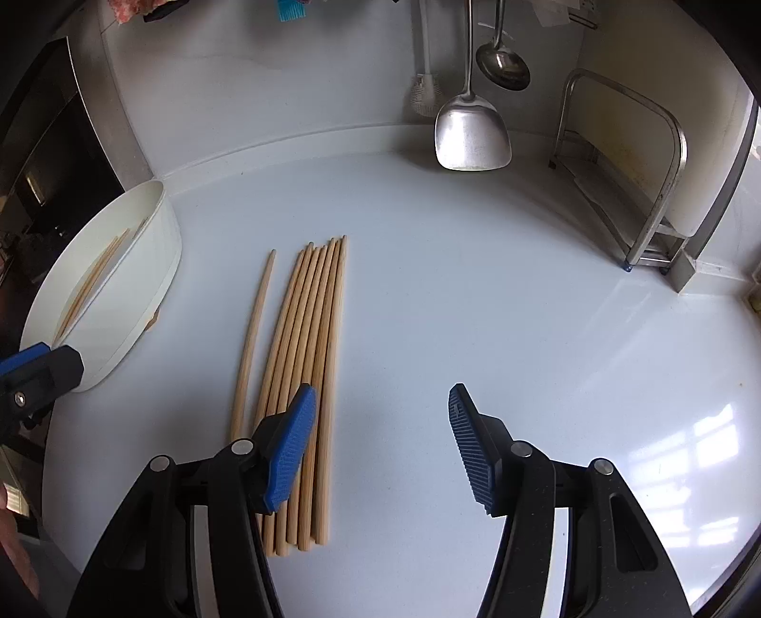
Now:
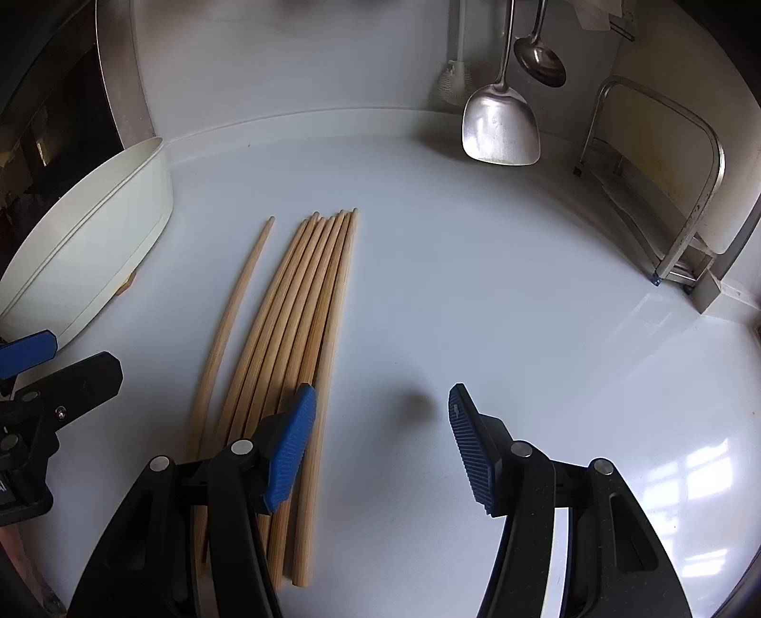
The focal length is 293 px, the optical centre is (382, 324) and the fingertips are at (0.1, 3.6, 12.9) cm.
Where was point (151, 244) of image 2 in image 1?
[169, 282]
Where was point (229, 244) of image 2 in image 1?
[239, 278]
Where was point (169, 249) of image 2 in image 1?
[186, 284]
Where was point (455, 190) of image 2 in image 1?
[432, 204]
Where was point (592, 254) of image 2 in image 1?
[565, 249]
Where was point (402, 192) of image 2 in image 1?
[384, 212]
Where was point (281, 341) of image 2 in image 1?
[294, 362]
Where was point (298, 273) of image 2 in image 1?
[302, 301]
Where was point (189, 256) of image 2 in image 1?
[205, 291]
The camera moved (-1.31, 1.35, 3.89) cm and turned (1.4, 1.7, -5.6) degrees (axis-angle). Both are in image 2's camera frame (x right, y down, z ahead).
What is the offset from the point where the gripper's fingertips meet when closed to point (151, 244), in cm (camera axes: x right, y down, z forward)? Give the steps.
Same point in image 1: (169, 282)
Lens distortion: too large to triangulate
Depth ~ 18.9 cm
Right of the camera ~ -20.2 cm
Down from the camera ~ -7.0 cm
From the fingertips = (right, down, depth) - fingertips = (-20.2, -7.0, 18.9) - (0.1, 3.6, 12.9) = (-20.3, -10.6, 6.0) cm
Between the fingers? no
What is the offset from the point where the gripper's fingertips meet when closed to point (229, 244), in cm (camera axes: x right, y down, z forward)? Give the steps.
Same point in image 1: (239, 278)
Lens distortion: too large to triangulate
Depth ~ 20.0 cm
Right of the camera ~ -11.9 cm
Down from the camera ~ -6.2 cm
From the fingertips = (right, down, depth) - fingertips = (-11.9, -6.2, 20.0) - (0.1, 3.6, 12.9) = (-12.0, -9.8, 7.1) cm
Between the fingers? no
